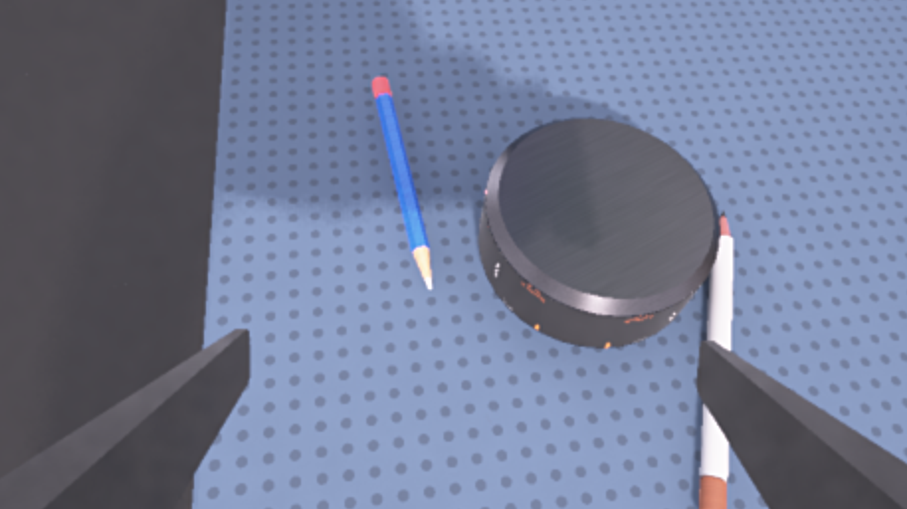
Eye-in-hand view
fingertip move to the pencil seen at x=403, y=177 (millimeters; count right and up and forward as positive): -27, +20, +136
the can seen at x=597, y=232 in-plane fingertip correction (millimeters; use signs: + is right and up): +43, +7
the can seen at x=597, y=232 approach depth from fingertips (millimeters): 92
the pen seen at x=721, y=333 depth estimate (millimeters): 250
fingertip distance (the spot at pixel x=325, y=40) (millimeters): 222
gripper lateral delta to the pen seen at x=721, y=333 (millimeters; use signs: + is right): +90
